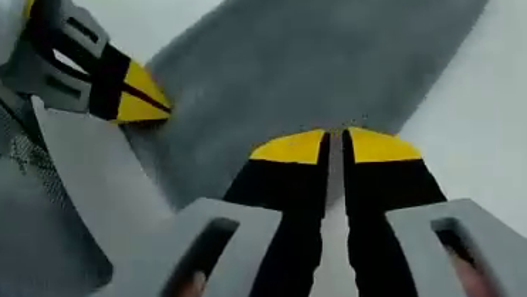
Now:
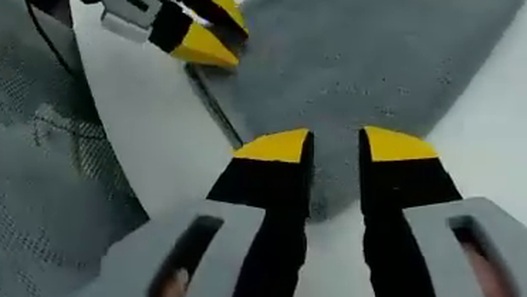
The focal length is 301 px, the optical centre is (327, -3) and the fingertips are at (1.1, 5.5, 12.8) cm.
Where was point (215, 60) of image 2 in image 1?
[148, 119]
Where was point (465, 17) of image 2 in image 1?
[411, 40]
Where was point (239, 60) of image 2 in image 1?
[169, 111]
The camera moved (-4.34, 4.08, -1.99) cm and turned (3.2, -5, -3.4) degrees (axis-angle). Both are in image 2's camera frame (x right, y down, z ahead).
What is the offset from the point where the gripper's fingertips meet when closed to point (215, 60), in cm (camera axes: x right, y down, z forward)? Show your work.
In image 1: (148, 119)
Lens distortion: too large to triangulate
Depth by eye ≈ 19.1 cm
Right of the camera ≈ -7.6 cm
Down from the camera ≈ 4.3 cm
From the fingertips = (right, down, depth) - fingertips = (-7.6, 4.3, 19.1) - (1.1, 5.5, 12.8) = (-8.7, -1.2, 6.3) cm
Between the fingers? no
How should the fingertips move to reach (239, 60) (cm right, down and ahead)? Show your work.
In image 1: (169, 111)
Lens distortion: too large to triangulate
Depth by eye ≈ 21.9 cm
Right of the camera ≈ -6.7 cm
Down from the camera ≈ 4.8 cm
From the fingertips = (right, down, depth) - fingertips = (-6.7, 4.8, 21.9) - (1.1, 5.5, 12.8) = (-7.8, -0.7, 9.1) cm
Between the fingers? no
